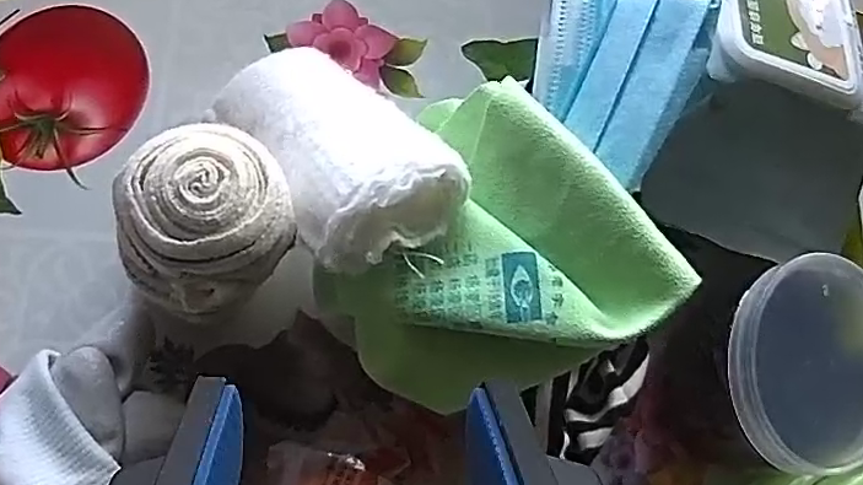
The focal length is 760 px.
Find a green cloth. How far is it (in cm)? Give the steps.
Pixel: (553, 268)
Endpoints: (363, 368), (602, 165)
Apparent span = √((602 - 363)² + (368 - 165)²) = 314 px
Physical span ≈ 8.3 cm
Distance from the camera = focal length · physical span / apparent span = 760 · 8.3 / 314 = 20.1 cm
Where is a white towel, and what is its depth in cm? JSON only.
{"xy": [368, 174], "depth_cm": 18.7}
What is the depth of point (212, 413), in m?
0.109
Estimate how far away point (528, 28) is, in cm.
28.9
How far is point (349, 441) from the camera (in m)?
0.234
